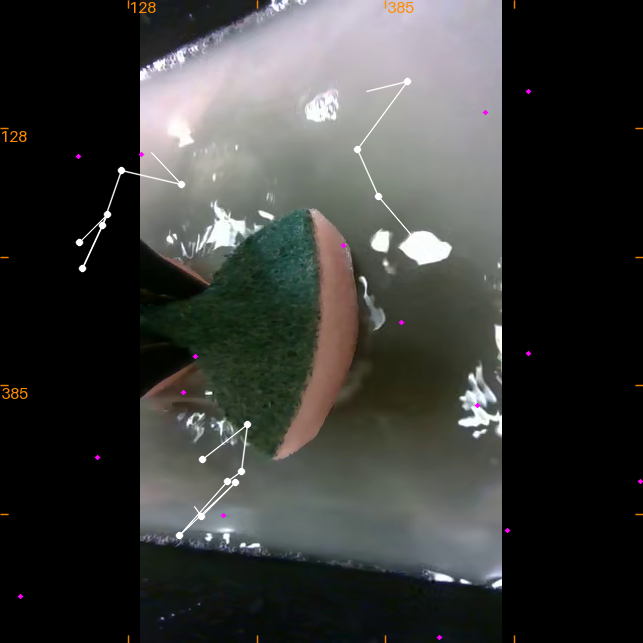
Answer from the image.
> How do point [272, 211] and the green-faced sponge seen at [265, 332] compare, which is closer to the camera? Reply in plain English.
Going with the green-faced sponge seen at [265, 332].
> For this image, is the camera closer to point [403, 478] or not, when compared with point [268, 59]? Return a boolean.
true
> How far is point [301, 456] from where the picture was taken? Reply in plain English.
Approximately 10 centimetres.
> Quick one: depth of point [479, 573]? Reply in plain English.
It's roughly 8 centimetres from the lens.
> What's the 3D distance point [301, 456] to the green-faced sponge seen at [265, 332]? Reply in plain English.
Straight line: 5 centimetres.
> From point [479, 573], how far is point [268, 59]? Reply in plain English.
Looks like 16 centimetres.
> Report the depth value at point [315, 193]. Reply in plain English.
Roughly 10 centimetres.
